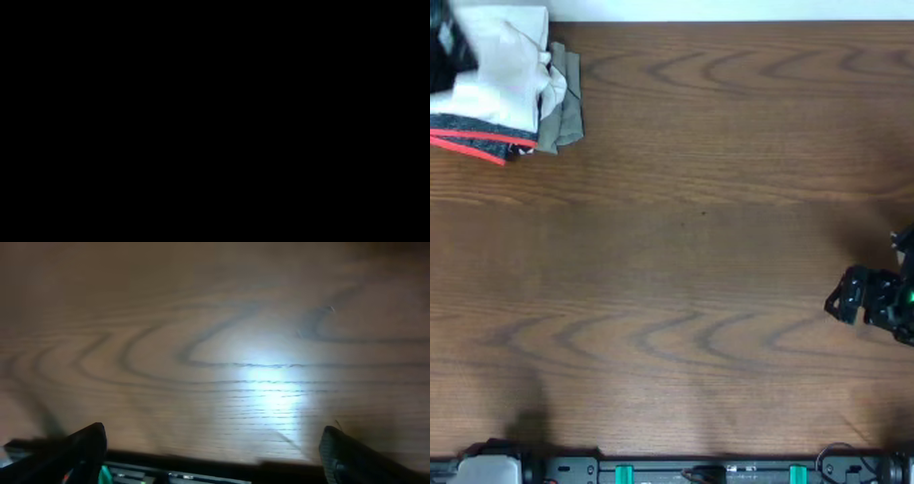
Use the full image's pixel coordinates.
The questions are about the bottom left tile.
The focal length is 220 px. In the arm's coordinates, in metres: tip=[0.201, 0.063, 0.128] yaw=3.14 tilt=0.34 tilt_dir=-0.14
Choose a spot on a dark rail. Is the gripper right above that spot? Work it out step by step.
Dark rail: pixel (202, 471)
Going straight down, the gripper lands at: (260, 346)
Error right in the picture ≈ -0.064 m
Error up in the picture ≈ -0.187 m
Picture right, in the arm's axes = (cos(yaw), sin(yaw)) = (cos(3.14), sin(3.14)) = (-1.000, 0.002)
Picture up, in the arm's axes = (-sin(yaw), cos(yaw)) = (-0.002, -1.000)
Move = error right × picture right + error up × picture up = -0.064 × (-1.000, 0.002) + (-0.187) × (-0.002, -1.000) = (0.064, 0.187) m
New position = tip + move = (0.201, 0.063) + (0.064, 0.187) = (0.265, 0.250) m
Distance to move = √(0.064² + 0.187²) = 0.198 m
Lined up (within 0.02 m)? 0.198 ≥ 0.02, so no
